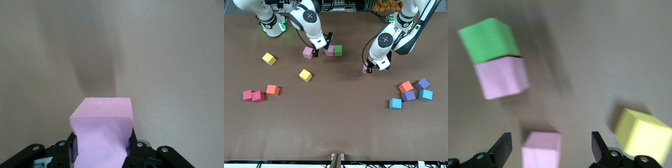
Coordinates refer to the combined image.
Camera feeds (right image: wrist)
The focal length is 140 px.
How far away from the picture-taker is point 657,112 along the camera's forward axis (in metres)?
0.270

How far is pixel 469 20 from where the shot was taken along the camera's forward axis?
27.0 cm

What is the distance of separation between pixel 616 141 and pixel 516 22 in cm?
32.0

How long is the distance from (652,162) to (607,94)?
18.6cm

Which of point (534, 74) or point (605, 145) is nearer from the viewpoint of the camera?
point (605, 145)

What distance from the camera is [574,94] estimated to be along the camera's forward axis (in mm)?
277

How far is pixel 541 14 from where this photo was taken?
0.258 m

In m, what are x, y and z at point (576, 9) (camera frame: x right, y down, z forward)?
(0.030, -0.140, 0.251)

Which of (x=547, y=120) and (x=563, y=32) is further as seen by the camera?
(x=547, y=120)

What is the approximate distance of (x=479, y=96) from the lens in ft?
0.968

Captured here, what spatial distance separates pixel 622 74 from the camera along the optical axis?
0.263 metres

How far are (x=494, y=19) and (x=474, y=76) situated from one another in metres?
0.141

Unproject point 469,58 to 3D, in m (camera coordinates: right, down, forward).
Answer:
(-0.192, -0.055, 0.283)

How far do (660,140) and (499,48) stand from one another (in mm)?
295

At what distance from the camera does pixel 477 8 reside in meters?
0.265

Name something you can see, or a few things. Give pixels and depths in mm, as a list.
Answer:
- loose pink block (541, 150): 236 mm

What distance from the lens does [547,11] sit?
0.256 m

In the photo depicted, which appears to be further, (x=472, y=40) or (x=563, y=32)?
(x=563, y=32)
